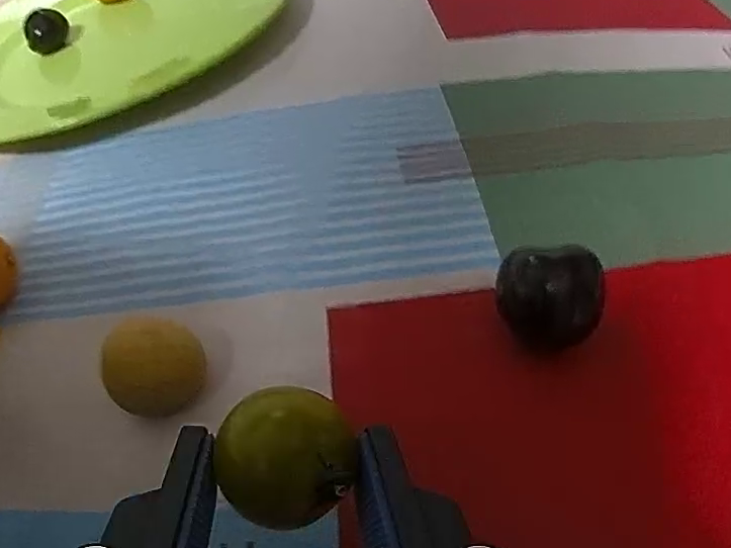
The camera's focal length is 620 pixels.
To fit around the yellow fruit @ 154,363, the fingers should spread 0.029 m.
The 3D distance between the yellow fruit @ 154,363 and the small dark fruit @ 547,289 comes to 0.103 m.
